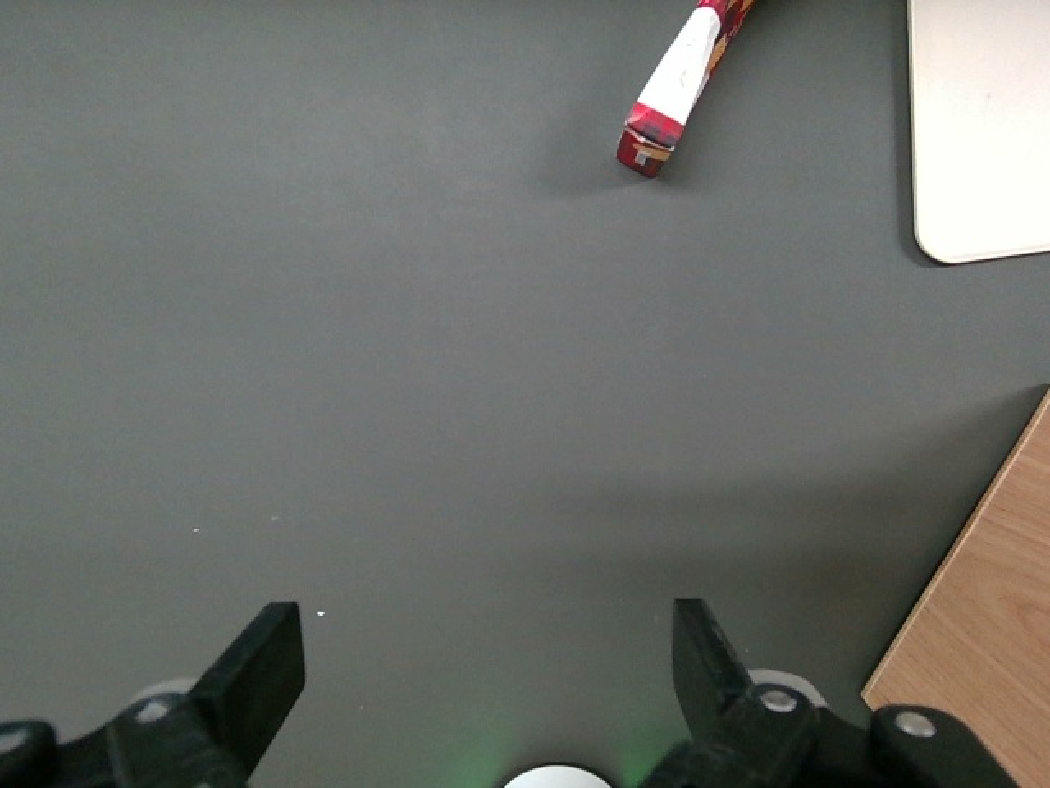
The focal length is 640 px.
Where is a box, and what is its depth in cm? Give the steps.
Pixel: (683, 84)
Edge pixels: (656, 66), (703, 91)
Apparent size = sqrt((703 - 656)^2 + (91 - 66)^2) = 53 px
Physical size ≈ 3.8 cm
Depth = focal length * physical size / apparent size = 640 * 3.8 / 53 = 45.9 cm
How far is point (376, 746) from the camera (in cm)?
66.5
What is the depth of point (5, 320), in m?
0.601
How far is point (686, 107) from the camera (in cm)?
45.5
